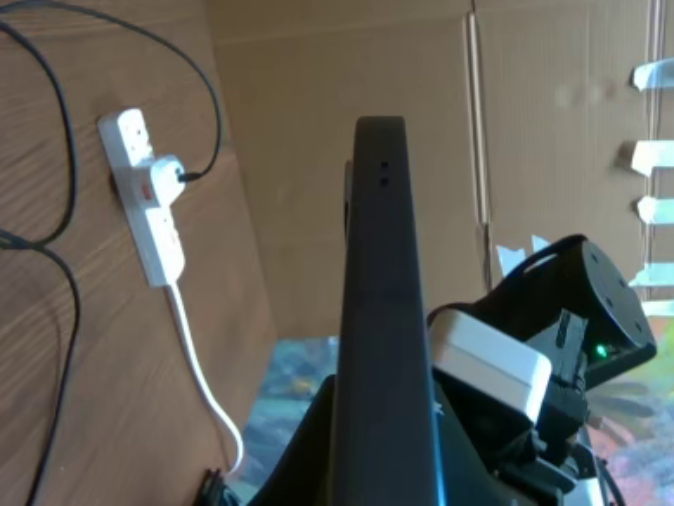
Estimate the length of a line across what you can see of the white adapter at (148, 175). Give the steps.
True size ≈ 20.6 cm
Edge pixels: (128, 110), (180, 273)
Size in the image = sqrt((180 - 128)^2 + (273 - 110)^2) = 171 px
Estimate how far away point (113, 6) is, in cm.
65.5
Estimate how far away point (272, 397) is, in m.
1.246
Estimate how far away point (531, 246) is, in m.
1.079
